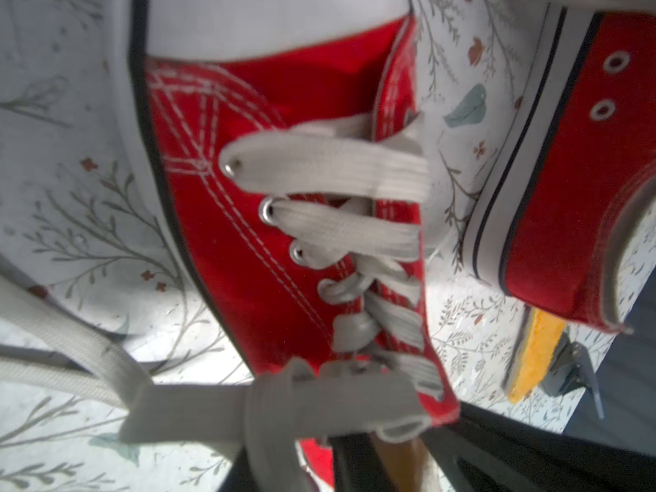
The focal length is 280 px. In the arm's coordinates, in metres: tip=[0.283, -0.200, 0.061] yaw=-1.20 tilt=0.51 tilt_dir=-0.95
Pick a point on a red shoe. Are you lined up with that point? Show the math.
Red shoe: at (607, 136)
Where the gripper would land: (258, 324)
Offset right in the image: about 0.161 m
Offset up in the image: about 0.077 m
Image right, in the arm's axes = (cos(yaw), sin(yaw)) = (cos(-1.20), sin(-1.20)) = (0.362, -0.932)
Image up, in the arm's axes = (-sin(yaw), cos(yaw)) = (0.932, 0.362)
Move = offset right * image right + offset up * image up = 0.161 * (0.362, -0.932) + 0.077 * (0.932, 0.362) = (0.130, -0.122) m
Goal = tip + move = (0.283, -0.200) + (0.130, -0.122) = (0.413, -0.322) m
Length of the move = sqrt(0.130^2 + (-0.122)^2) = 0.178 m
Lined up (within 0.02 m)? 0.178 >= 0.02, so no
